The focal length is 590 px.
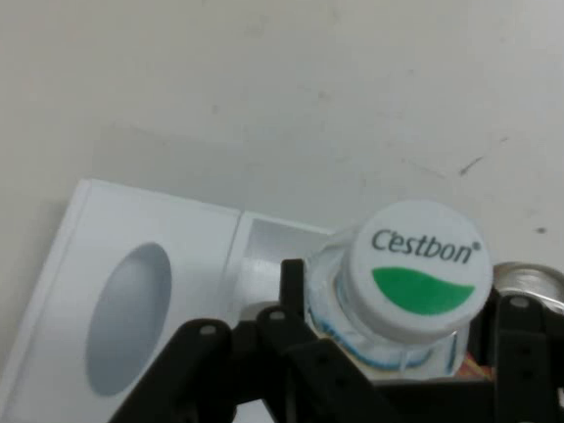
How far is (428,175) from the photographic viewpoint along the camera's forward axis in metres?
0.46

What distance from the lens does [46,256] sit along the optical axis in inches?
16.53

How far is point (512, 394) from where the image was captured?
10.4 cm

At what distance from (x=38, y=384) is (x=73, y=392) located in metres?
0.02

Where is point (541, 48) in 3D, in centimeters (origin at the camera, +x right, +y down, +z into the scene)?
(21.9, -13.8, 50.6)

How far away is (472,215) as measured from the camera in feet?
1.45

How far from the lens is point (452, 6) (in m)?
0.52

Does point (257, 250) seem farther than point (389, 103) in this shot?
No

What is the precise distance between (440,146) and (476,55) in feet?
0.31

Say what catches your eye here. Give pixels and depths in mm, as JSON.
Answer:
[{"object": "box", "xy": [74, 307], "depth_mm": 331}]

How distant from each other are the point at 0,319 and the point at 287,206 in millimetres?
212

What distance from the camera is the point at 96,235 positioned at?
0.35 metres

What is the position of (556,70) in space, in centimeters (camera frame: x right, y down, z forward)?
(22.8, -11.7, 49.8)

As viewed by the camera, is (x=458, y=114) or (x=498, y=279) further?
(x=458, y=114)

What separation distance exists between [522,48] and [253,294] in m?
0.31

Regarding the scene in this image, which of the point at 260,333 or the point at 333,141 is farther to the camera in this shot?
the point at 333,141

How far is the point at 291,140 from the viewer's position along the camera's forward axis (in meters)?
0.46

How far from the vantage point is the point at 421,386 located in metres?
0.12
